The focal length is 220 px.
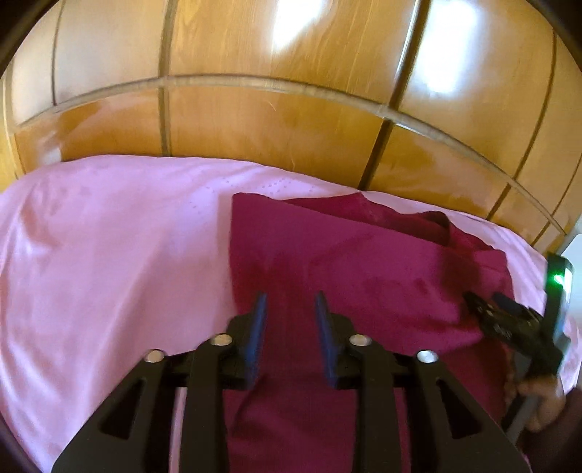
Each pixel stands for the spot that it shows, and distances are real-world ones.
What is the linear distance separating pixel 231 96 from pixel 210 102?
0.044 meters

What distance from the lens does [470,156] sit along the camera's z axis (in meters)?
0.380

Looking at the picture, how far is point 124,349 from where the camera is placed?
127 millimetres

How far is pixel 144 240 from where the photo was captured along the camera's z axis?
0.205m

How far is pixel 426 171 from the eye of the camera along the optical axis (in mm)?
426

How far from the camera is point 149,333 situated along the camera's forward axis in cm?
14.3

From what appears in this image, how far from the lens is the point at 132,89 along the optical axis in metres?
0.302

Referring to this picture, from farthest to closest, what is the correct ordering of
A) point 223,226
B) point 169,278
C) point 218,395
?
point 223,226, point 169,278, point 218,395

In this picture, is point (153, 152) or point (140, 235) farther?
point (153, 152)

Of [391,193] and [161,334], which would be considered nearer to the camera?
[161,334]

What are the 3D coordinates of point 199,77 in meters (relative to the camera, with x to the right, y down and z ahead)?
(-0.174, -0.311, 0.313)

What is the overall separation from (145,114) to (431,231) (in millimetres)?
581

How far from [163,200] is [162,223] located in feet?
0.148

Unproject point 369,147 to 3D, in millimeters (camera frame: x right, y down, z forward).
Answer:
(155, -191, 407)

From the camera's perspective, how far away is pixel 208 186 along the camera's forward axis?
28.3cm

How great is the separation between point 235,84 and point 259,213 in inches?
11.67

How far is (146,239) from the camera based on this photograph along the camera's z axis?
0.206 metres

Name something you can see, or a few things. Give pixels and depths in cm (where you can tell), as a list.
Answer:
- pink sheet (108, 237): 19.7 cm
- maroon garment (363, 262)
